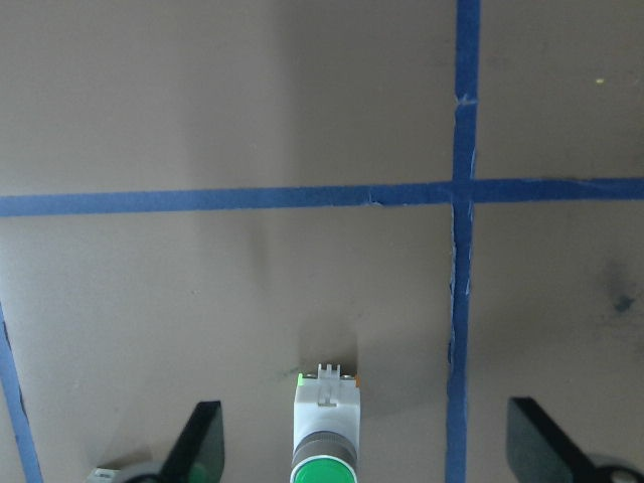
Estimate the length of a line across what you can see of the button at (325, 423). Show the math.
Real size ≈ 2.9 cm
Edge pixels: (294, 422), (359, 426)
Size in the image = √((359 − 294)² + (426 − 422)²) = 65 px
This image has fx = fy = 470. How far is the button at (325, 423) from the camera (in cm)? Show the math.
Distance from the camera = focal length × real size / size in the image = 470 × 2.9 / 65 = 21.0 cm
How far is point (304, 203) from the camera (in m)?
0.218
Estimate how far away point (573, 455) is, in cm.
11.1
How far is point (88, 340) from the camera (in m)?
0.240
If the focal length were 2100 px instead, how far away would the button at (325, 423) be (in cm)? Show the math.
Distance from the camera = focal length × real size / size in the image = 2100 × 2.9 / 65 = 93.7 cm
